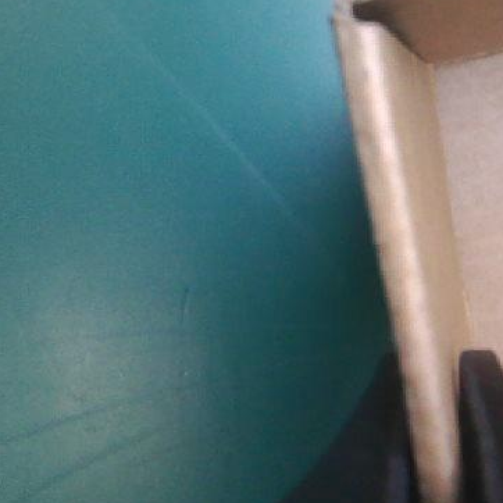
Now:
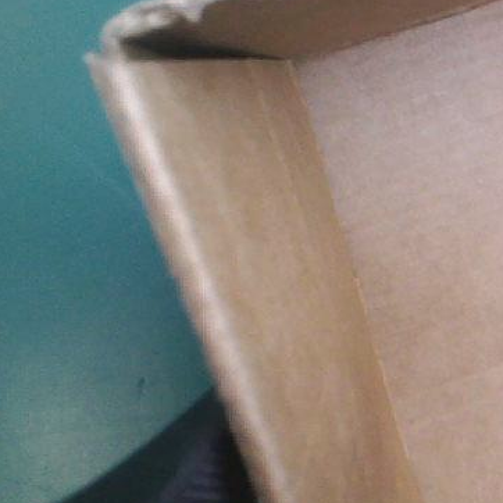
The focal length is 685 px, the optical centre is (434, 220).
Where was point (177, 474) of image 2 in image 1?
on the gripper
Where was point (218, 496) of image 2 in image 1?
on the gripper
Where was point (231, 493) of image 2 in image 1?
on the gripper
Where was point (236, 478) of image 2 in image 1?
on the gripper
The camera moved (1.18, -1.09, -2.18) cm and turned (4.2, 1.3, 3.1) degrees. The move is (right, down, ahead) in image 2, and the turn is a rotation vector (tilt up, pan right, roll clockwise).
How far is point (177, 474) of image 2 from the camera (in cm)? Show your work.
Match in image 1: it moves with the camera, so can't triangulate
Estimated depth ≈ 8.1 cm
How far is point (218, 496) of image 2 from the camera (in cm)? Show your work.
Match in image 1: it moves with the camera, so can't triangulate
Estimated depth ≈ 8.9 cm
